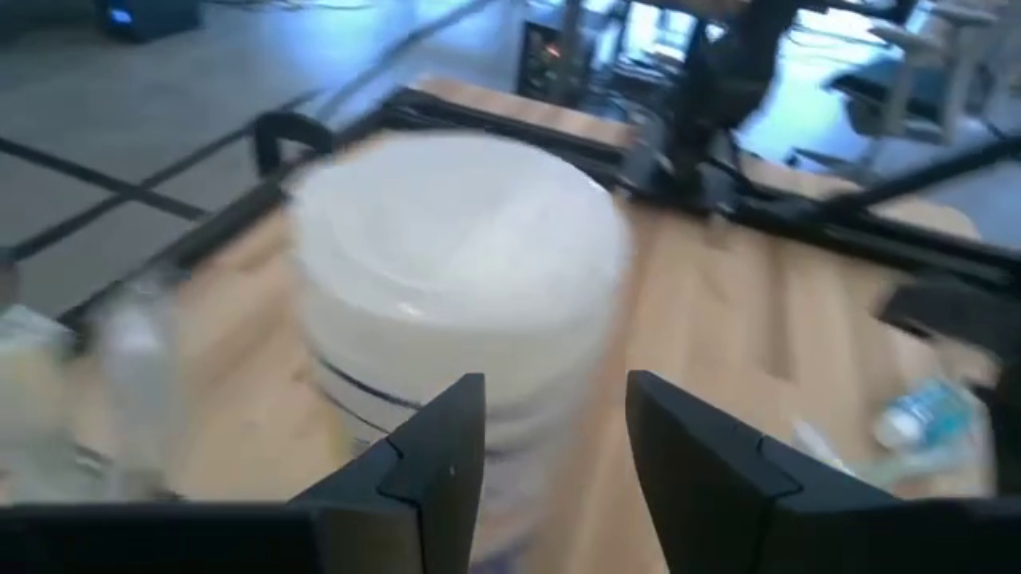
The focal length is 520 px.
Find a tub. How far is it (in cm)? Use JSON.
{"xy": [465, 263], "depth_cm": 13.8}
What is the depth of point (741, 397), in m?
0.390
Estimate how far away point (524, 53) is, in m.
2.332
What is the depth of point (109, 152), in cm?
212.9
